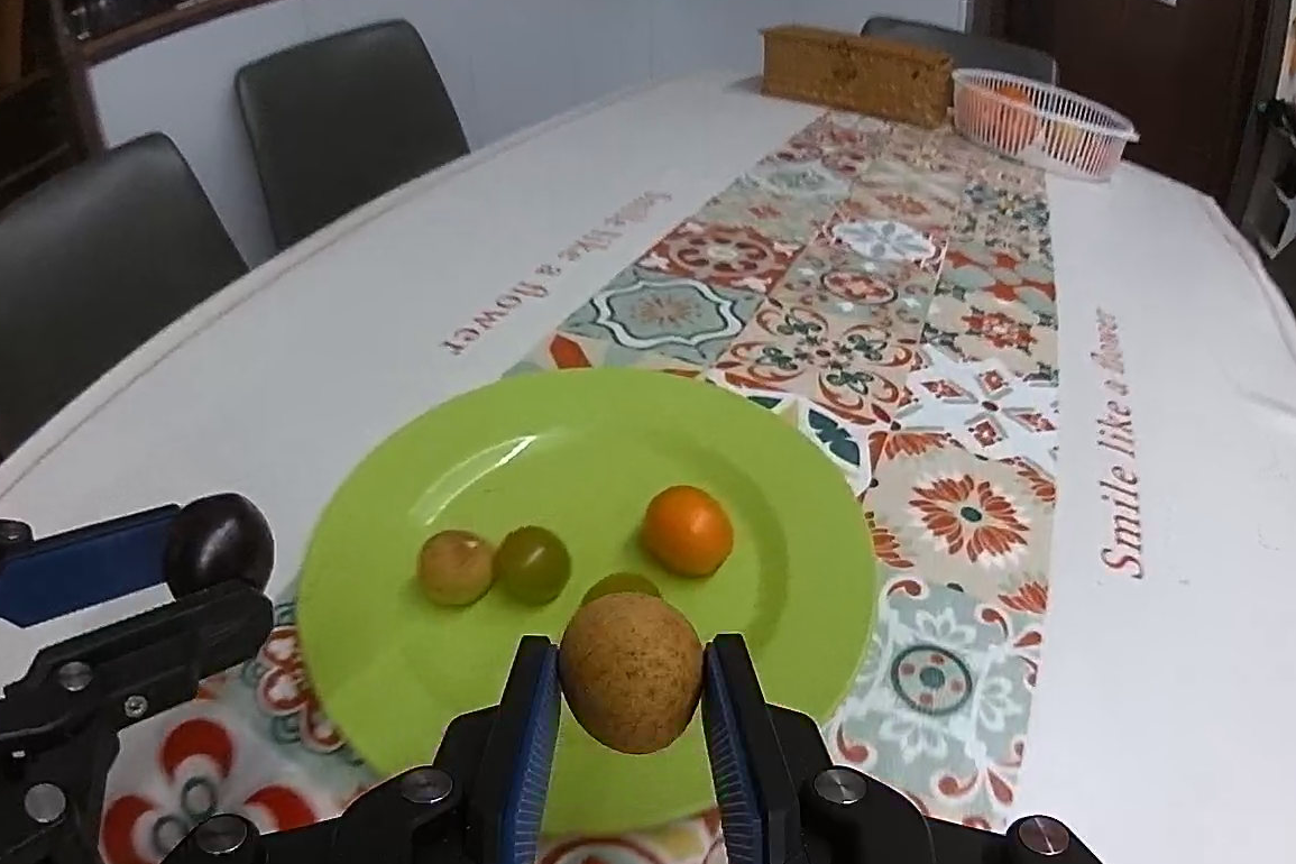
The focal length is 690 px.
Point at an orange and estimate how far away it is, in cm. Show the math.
Pixel: (686, 529)
Opposite edges: (653, 500), (723, 562)
Size in pixels = sqrt((723 - 653)**2 + (562 - 500)**2) = 94 px
Real size ~ 3.4 cm
Distance from the camera = focal length * real size / size in pixels = 690 * 3.4 / 94 = 25.0 cm
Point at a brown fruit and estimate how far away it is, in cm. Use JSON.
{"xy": [630, 655], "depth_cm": 11.4}
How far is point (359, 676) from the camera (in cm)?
21.8
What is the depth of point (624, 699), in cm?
11.4
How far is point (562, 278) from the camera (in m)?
0.451
